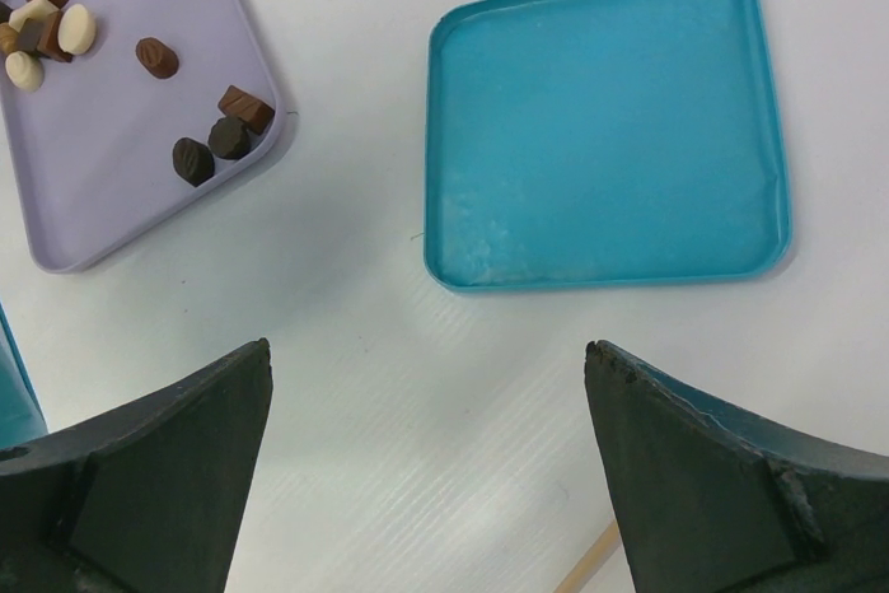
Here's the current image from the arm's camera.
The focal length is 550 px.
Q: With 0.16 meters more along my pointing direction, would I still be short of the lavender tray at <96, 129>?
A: Yes.
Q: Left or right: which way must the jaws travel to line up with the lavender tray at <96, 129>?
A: left
